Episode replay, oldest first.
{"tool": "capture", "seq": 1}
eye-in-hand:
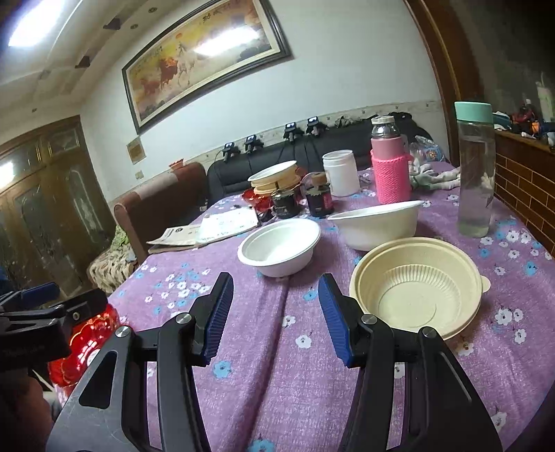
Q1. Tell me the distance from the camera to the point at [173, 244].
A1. Maybe 564 mm.

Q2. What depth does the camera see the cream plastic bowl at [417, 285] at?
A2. Roughly 194 mm from the viewpoint.

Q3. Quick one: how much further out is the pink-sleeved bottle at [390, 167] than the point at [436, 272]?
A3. The pink-sleeved bottle at [390, 167] is 136 mm farther back.

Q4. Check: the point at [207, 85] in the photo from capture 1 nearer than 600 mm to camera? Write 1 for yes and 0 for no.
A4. 0

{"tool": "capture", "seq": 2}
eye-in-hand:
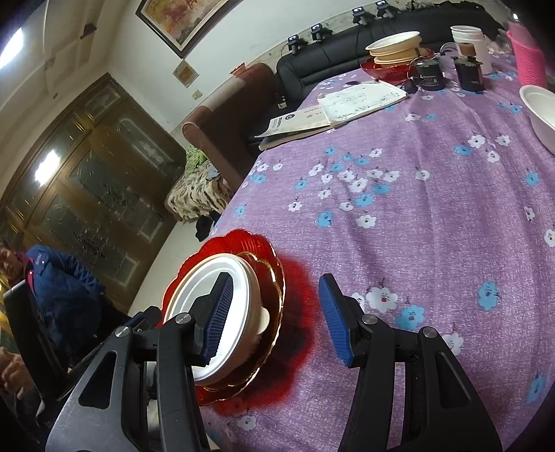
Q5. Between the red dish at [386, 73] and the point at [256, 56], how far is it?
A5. It's about 1622 mm.

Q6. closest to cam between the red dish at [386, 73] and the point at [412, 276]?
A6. That would be the point at [412, 276].

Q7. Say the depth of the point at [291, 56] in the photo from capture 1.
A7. It's about 1269 mm away.

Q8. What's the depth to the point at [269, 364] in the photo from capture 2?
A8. Estimated at 164 mm.

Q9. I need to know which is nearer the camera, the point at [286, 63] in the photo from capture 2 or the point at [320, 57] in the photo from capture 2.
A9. I'd say the point at [320, 57] in the photo from capture 2.

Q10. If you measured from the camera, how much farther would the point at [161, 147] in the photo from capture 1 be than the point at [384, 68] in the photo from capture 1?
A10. Around 929 mm deeper.

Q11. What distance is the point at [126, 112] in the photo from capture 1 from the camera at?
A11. It's roughly 1913 mm from the lens.

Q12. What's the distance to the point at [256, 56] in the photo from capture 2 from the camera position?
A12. It's about 1404 mm away.

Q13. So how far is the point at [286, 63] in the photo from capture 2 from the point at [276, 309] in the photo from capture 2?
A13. About 1648 mm, straight-line.

